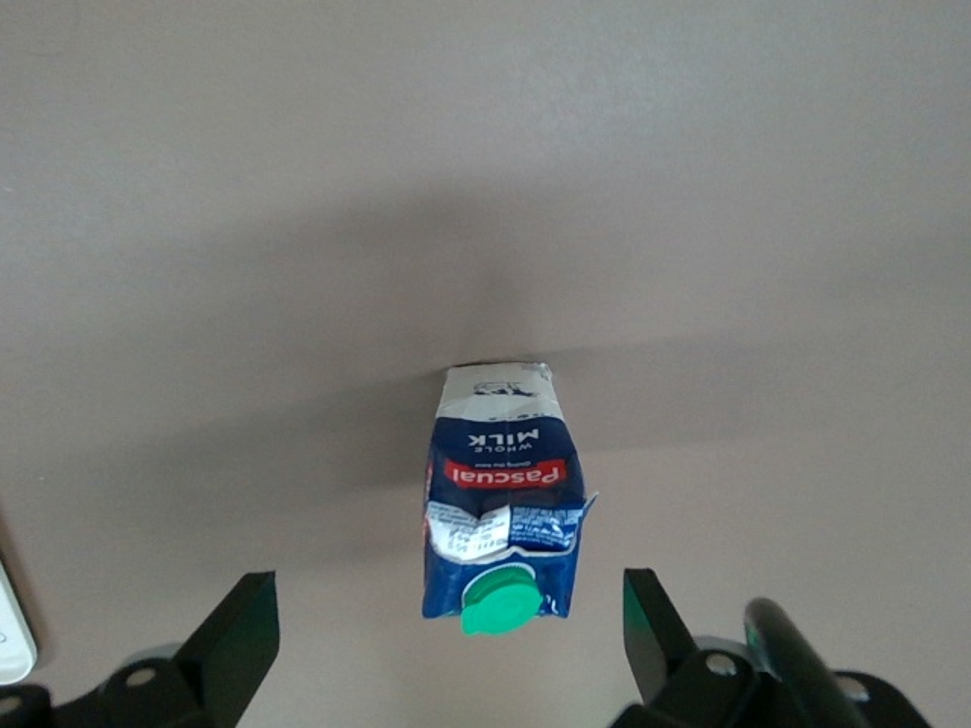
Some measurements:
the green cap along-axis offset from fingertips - 72 millimeters
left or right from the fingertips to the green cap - right
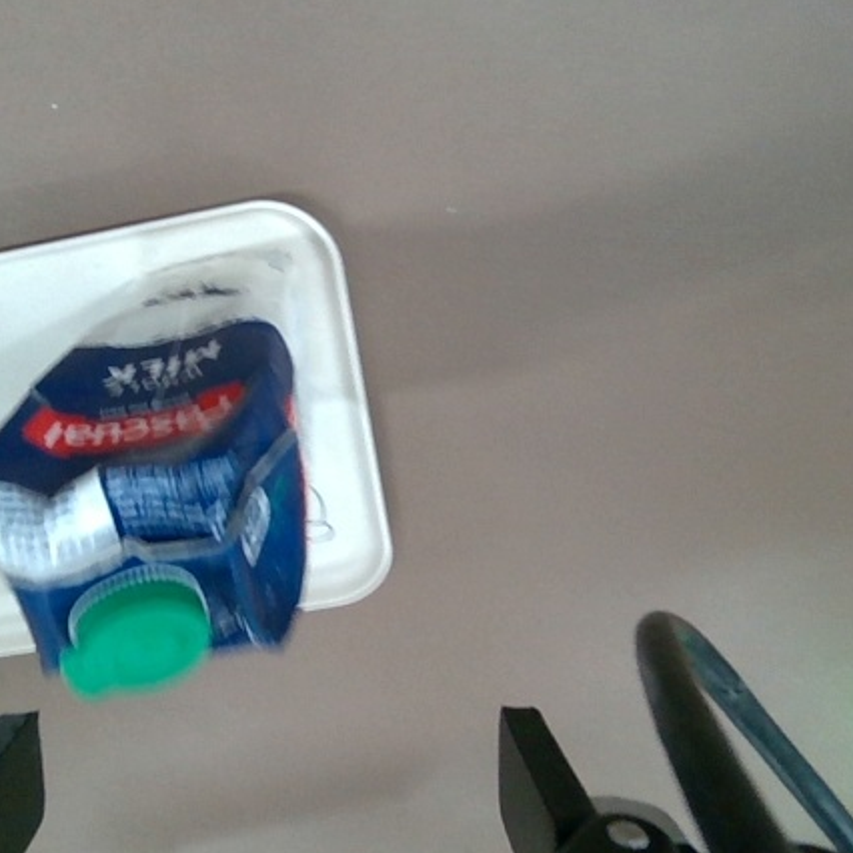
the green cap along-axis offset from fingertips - 17 millimeters
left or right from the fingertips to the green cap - left
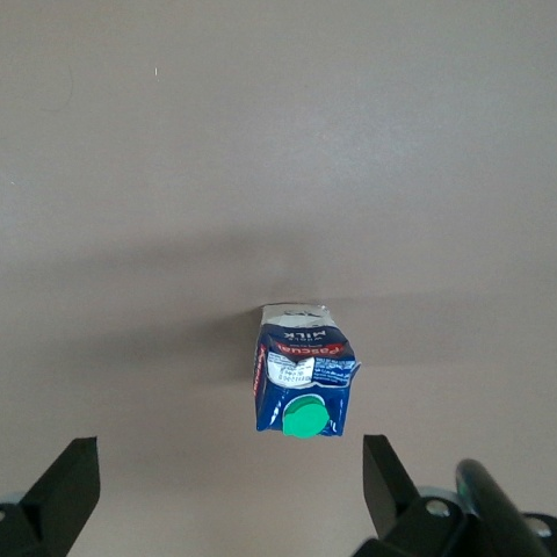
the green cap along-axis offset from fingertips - 152 millimeters
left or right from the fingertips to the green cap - right
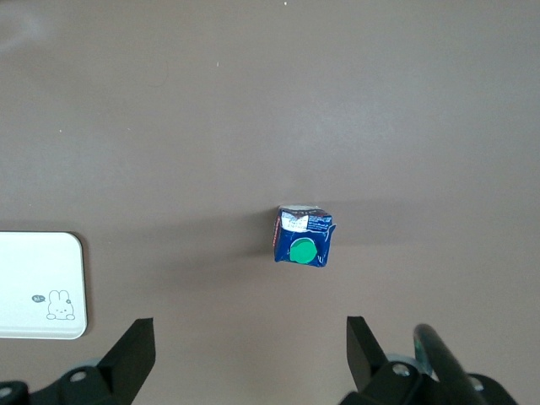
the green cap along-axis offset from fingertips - 241 millimeters
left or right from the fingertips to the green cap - right
